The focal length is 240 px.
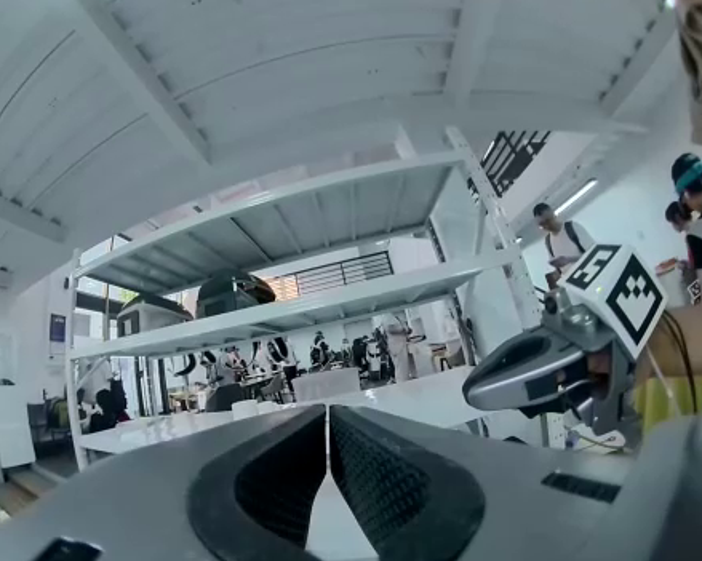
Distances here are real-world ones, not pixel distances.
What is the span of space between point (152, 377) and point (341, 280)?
225.97 inches

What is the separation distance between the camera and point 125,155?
50.26 inches

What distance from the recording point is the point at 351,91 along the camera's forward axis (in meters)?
1.496

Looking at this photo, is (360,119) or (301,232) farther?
(360,119)

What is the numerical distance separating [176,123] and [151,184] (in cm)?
77.4

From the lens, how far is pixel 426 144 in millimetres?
1572

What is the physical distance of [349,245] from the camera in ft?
4.688

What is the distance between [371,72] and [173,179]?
1.701 metres

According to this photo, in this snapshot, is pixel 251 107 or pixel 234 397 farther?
pixel 234 397

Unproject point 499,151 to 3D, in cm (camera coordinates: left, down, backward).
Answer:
(-271.8, -233.2, -381.1)

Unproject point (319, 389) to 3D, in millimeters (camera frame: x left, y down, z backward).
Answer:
(198, 707, -1467)

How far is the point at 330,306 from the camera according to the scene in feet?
2.362

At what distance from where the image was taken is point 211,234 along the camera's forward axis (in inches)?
38.34

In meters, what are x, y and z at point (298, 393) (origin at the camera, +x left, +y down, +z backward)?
(0.334, 0.745, -1.455)

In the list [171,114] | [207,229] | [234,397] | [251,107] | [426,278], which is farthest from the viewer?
[234,397]

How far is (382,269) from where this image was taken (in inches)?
280.44

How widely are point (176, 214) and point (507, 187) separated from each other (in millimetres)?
6815

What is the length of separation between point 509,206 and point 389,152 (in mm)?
2608

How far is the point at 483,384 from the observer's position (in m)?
0.220

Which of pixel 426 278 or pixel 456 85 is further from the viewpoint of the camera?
pixel 456 85

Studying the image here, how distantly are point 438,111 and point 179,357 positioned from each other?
257.6 cm

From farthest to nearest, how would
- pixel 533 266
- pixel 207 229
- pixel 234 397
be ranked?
pixel 533 266, pixel 234 397, pixel 207 229

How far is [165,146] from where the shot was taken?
1375mm
